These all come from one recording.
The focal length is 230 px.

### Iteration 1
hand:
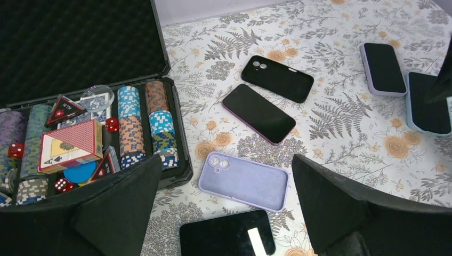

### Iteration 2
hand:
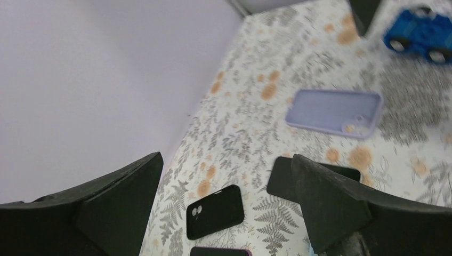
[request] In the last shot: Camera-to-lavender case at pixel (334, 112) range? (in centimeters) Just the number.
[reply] 38.1
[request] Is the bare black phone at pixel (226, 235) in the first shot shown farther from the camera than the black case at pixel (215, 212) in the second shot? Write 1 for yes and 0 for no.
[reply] 0
